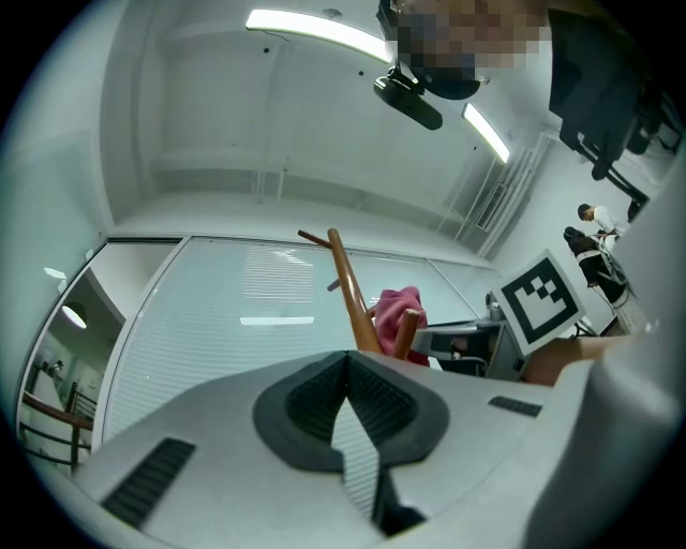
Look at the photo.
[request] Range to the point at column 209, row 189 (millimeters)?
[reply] 1001 millimeters from the camera.
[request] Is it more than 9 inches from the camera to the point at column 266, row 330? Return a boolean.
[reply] True
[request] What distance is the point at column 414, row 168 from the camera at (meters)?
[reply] 1.221 meters or so.
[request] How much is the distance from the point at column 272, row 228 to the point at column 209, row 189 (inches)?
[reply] It comes to 30.2 inches.
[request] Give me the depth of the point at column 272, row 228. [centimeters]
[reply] About 93.7 centimeters.
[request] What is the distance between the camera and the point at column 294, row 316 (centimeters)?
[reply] Estimated at 62.2 centimeters.
